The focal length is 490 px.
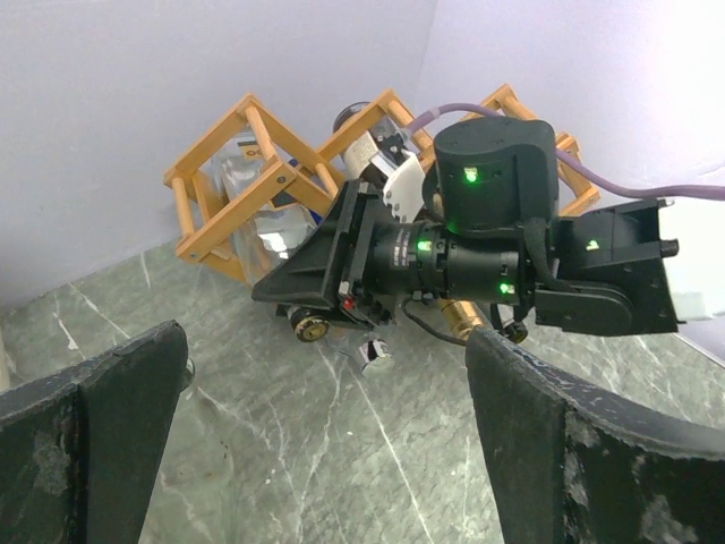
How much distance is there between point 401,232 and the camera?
357 mm

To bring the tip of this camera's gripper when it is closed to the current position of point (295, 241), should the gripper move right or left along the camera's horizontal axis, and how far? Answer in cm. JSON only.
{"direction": "left", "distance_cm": 5.0}

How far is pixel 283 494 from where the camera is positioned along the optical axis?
441 mm

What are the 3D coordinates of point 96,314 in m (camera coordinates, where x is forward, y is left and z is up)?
(0.547, 0.305, -0.049)

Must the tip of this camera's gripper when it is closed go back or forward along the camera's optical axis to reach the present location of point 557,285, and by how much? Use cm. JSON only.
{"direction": "forward", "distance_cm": 14.6}

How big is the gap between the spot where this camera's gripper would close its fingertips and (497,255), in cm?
19.8

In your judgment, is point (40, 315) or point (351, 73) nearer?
point (40, 315)

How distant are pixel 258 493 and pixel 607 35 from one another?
2.200 ft

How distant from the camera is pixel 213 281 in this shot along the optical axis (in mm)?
610

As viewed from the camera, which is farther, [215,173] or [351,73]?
[351,73]

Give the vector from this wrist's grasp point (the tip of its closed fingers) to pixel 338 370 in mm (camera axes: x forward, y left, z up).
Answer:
(398, 16, -91)

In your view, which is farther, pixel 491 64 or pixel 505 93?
pixel 491 64

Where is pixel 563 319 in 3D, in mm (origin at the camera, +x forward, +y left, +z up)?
(302, -122, -29)

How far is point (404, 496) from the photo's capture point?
0.457m

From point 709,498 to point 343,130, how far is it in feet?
1.716

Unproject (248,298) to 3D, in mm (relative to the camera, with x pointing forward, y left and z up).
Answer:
(600, 141, -33)

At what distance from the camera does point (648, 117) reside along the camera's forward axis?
25.03 inches

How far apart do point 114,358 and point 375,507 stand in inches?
15.74

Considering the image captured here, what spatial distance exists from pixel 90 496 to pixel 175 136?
54.9 cm

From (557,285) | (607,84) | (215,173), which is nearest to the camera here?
(557,285)

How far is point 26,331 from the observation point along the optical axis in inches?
20.32

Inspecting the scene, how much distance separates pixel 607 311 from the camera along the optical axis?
11.21 inches

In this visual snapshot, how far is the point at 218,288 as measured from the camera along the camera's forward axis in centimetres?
60.4

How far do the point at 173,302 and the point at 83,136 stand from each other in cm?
20.5

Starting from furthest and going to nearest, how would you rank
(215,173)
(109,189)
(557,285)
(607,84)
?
(607,84)
(109,189)
(215,173)
(557,285)

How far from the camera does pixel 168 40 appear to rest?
19.55 inches

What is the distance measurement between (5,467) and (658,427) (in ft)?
0.317
